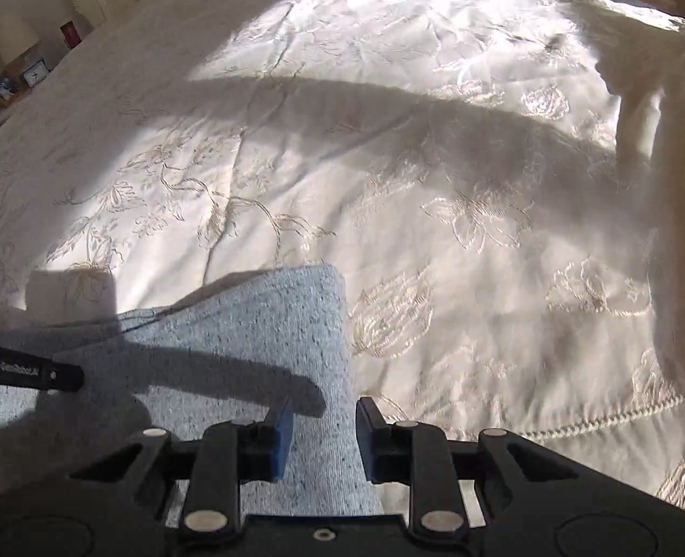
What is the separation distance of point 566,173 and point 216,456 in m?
0.337

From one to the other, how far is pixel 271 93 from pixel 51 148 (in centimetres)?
42.9

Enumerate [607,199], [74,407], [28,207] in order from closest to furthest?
[74,407], [607,199], [28,207]

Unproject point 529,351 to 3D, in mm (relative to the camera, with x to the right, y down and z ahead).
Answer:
(115, 43, 226)

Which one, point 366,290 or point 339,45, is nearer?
point 366,290

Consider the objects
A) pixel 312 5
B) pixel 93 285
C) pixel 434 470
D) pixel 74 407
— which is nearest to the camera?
pixel 434 470

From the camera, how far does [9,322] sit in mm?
309

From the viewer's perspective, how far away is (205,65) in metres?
0.596

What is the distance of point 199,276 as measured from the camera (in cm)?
30.1

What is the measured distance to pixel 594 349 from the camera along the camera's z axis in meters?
0.214

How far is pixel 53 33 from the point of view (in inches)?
51.42

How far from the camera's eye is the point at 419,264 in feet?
0.903

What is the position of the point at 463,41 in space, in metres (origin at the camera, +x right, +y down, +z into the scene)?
(0.171, -0.334, 0.476)

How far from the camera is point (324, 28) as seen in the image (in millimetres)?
607

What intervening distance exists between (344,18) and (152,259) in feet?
1.947

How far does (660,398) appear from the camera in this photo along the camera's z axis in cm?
18.2

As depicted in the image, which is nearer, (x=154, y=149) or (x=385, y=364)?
(x=385, y=364)

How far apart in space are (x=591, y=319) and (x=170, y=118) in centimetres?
51.7

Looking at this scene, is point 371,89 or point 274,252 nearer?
point 274,252

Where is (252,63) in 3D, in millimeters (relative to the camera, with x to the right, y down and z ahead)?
(-135, -335, 548)

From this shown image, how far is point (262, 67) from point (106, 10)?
1533 millimetres

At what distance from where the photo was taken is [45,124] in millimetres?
649

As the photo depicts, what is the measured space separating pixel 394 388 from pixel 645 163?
0.310 m
